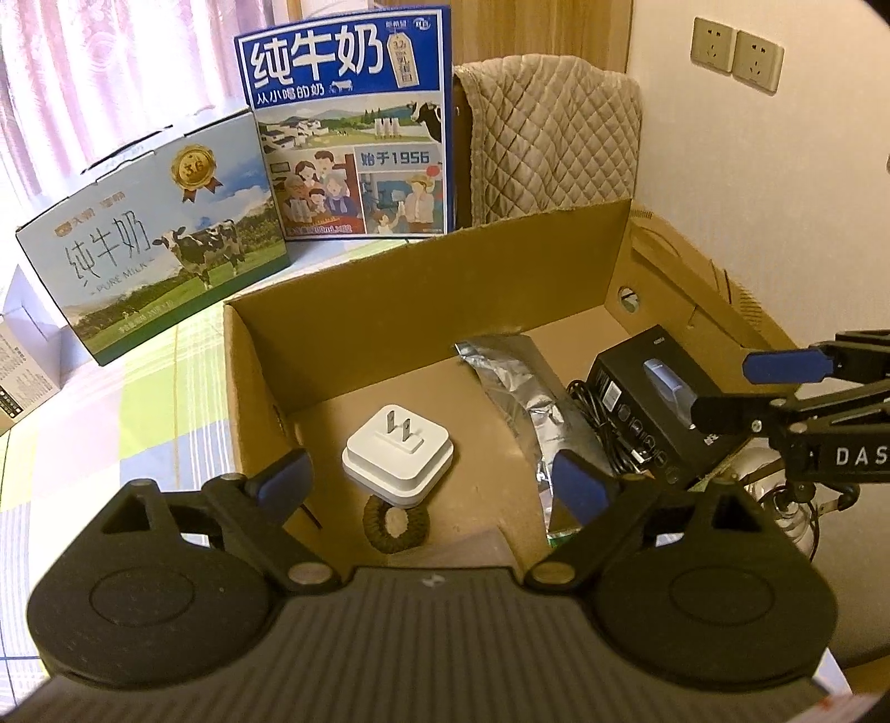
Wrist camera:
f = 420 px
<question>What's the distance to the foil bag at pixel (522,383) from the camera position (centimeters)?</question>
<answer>Maybe 27.9 centimeters.</answer>
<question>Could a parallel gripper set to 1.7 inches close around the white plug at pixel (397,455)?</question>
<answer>no</answer>
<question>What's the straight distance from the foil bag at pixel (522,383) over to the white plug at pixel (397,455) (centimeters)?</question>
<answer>Around 9.7 centimeters.</answer>
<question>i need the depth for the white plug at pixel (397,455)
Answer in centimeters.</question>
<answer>Approximately 26.3 centimeters.</answer>
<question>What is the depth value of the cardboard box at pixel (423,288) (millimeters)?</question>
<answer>293 millimeters from the camera.</answer>
